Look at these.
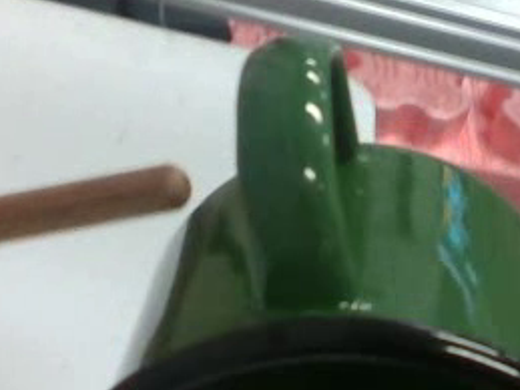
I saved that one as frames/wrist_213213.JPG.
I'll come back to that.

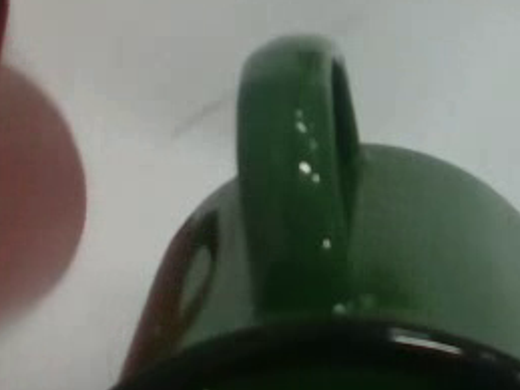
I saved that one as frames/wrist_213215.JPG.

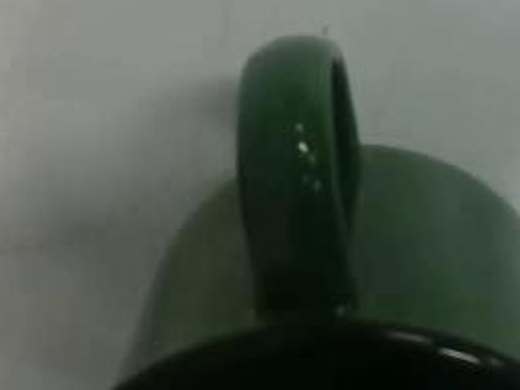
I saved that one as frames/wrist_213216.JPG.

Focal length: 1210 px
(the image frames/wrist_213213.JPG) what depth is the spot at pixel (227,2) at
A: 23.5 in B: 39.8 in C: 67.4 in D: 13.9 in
B: 39.8 in
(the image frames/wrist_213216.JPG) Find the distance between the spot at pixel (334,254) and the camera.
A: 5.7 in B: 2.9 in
A: 5.7 in
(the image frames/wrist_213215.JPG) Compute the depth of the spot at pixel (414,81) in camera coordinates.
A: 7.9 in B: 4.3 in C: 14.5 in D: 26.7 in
C: 14.5 in
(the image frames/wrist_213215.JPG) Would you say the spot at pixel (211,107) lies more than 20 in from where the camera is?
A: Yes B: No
B: No
